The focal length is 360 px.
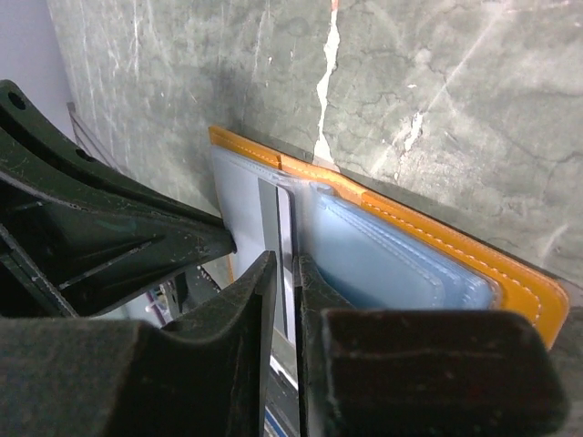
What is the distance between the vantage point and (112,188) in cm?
16.5

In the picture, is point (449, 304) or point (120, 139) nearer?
point (449, 304)

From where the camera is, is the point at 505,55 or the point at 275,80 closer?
the point at 505,55

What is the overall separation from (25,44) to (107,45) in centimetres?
26.6

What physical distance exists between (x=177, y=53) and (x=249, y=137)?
3.06 inches

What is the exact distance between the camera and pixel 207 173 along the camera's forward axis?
21.3cm

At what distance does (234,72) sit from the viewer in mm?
158

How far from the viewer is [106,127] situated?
38.9 centimetres

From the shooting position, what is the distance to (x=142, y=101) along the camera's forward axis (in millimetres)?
267

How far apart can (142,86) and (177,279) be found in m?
0.16

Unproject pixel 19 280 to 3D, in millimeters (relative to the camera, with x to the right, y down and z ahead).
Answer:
(-116, 27, 148)

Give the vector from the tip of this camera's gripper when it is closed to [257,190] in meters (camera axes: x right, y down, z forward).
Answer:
(-0.014, -0.028, 0.004)

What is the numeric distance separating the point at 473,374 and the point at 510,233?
2.60 inches

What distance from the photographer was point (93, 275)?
6.74 inches

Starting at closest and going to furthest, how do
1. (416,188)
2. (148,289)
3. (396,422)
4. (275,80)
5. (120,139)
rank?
(396,422) → (416,188) → (275,80) → (148,289) → (120,139)

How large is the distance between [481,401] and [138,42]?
0.28 m

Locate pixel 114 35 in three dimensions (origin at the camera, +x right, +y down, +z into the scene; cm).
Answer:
(-14.2, -13.9, 27.4)

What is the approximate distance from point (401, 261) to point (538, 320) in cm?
3.5

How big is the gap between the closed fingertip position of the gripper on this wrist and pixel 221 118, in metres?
0.08

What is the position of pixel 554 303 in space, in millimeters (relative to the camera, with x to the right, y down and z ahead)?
(55, 19, 77)

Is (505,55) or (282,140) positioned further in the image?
(282,140)

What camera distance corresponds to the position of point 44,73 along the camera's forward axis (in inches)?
19.17

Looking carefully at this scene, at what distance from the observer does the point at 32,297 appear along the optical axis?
16.2 centimetres

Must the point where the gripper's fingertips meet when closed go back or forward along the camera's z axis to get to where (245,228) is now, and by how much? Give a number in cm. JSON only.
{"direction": "forward", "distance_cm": 2.7}

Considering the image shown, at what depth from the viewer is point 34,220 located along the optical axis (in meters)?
0.15

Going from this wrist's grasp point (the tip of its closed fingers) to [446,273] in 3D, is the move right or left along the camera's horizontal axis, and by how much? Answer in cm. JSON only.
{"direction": "right", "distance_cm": 4.1}

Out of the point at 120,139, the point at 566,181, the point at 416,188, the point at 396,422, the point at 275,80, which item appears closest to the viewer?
the point at 396,422
